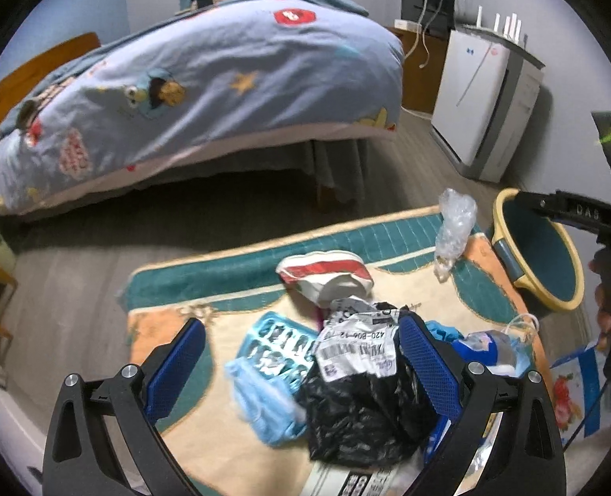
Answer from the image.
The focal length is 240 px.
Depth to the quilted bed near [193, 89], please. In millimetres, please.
Maybe 348 mm.

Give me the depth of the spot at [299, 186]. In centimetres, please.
Maybe 71.4 cm.

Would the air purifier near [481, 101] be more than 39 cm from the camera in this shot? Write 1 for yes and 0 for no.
1

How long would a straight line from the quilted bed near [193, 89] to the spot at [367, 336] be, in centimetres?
Straight line: 47.8 cm.

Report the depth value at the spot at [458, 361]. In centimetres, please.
The spot at [458, 361] sits about 6.8 cm away.

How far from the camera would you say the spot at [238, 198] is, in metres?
The spot at [238, 198] sits about 0.686 m away.

